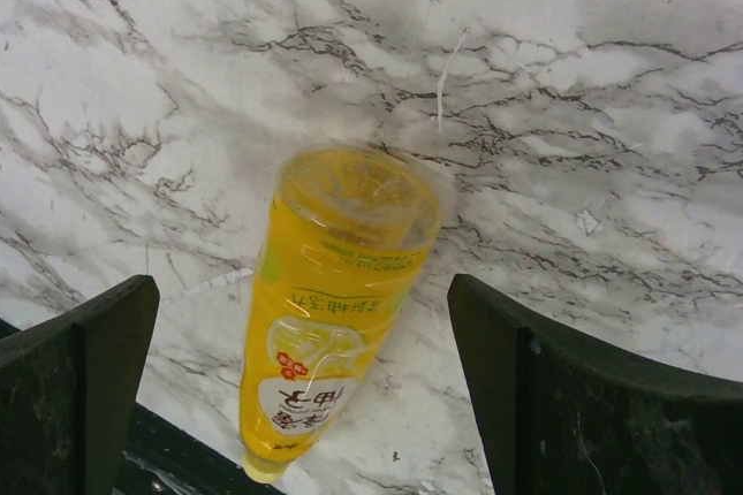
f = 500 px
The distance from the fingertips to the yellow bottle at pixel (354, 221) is 39 mm.
